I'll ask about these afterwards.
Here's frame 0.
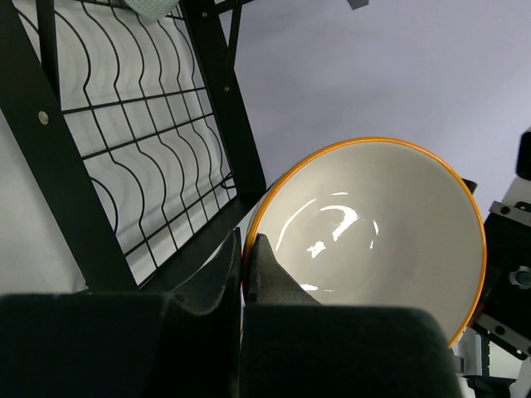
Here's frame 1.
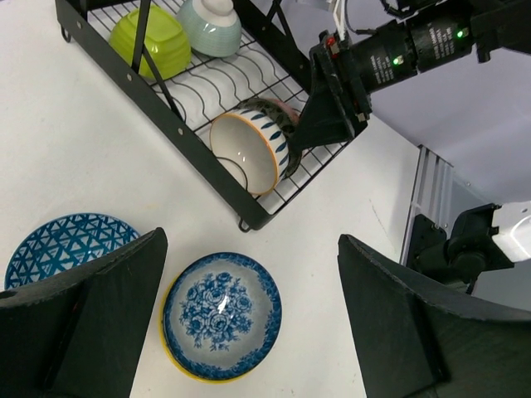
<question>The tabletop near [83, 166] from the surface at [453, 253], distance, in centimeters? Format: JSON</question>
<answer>{"value_cm": 50.3}</answer>
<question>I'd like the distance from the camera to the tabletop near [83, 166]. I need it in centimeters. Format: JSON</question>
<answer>{"value_cm": 38.8}</answer>
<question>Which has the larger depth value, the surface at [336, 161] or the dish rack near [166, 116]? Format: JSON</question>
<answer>{"value": "surface at [336, 161]"}</answer>
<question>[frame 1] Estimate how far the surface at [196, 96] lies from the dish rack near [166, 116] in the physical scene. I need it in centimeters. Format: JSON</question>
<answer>{"value_cm": 10.0}</answer>
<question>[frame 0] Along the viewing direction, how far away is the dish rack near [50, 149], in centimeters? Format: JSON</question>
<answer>{"value_cm": 20.6}</answer>
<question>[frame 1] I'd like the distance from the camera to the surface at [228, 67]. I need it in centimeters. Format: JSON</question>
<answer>{"value_cm": 53.2}</answer>
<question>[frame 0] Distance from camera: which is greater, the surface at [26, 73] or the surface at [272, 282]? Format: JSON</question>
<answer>{"value": "surface at [26, 73]"}</answer>
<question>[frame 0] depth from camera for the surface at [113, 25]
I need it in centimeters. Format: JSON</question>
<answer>{"value_cm": 31.3}</answer>
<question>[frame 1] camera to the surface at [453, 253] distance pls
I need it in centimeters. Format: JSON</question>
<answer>{"value_cm": 45.5}</answer>
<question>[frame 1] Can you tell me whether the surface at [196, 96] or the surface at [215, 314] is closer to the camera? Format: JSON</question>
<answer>{"value": "surface at [215, 314]"}</answer>
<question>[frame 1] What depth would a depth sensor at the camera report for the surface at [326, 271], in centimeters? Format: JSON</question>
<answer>{"value_cm": 46.7}</answer>
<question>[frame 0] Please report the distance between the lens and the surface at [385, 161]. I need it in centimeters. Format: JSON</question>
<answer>{"value_cm": 14.5}</answer>
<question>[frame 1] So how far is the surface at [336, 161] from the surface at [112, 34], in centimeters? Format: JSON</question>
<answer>{"value_cm": 39.1}</answer>
